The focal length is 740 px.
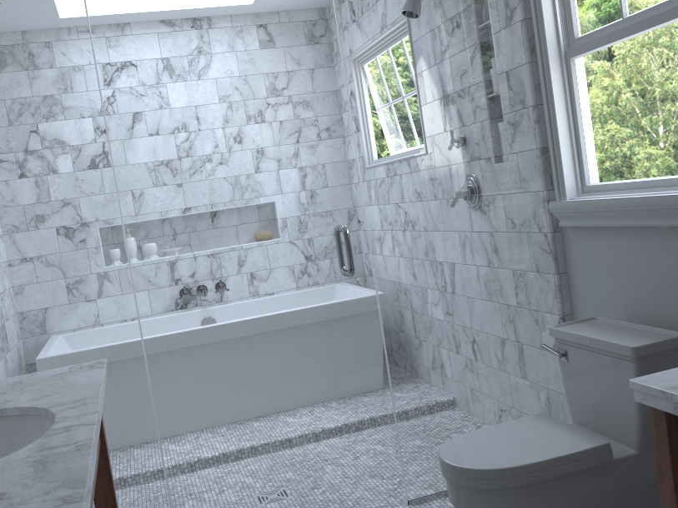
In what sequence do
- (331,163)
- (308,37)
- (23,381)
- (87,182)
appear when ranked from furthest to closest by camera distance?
(308,37) → (331,163) → (87,182) → (23,381)

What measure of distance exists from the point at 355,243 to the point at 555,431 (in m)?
4.68

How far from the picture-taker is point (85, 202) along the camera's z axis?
21.4 feet

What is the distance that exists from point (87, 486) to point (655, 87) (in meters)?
13.9

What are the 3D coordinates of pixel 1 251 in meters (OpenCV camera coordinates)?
(-2.86, -0.02, 6.27)

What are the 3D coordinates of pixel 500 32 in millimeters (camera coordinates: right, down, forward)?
(1352, -1850, 6153)

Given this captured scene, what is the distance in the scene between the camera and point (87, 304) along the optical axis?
20.5 ft

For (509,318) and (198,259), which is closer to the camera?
(509,318)

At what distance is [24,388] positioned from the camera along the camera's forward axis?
2.04 m

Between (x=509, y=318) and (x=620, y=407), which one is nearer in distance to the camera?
(x=620, y=407)

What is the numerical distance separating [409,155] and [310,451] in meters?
2.71

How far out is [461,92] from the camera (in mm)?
6131

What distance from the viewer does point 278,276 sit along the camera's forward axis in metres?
6.54

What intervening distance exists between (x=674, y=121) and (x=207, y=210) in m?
9.77

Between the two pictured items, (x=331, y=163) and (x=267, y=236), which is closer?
(x=267, y=236)

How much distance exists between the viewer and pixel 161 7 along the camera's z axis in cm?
713

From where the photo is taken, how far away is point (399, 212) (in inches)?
250

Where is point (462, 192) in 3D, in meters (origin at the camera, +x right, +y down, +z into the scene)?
(0.96, -0.48, 5.74)

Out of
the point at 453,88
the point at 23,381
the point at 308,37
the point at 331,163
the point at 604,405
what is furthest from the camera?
the point at 308,37

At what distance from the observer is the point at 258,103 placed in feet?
23.4

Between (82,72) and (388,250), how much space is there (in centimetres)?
335

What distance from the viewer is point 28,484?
48.5 inches

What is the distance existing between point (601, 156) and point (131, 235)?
10044 millimetres
